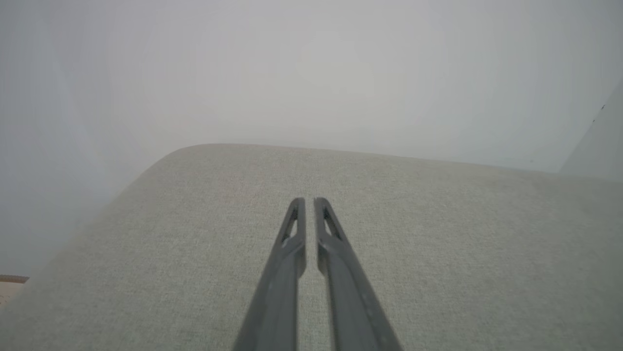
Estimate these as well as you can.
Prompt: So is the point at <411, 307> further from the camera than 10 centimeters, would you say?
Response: Yep.

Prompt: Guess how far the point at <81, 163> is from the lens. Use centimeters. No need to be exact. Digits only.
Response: 68

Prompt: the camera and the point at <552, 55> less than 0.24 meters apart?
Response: Nope.

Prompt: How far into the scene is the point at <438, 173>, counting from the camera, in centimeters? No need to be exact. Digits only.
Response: 39

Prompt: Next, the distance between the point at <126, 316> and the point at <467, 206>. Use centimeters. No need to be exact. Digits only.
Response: 39

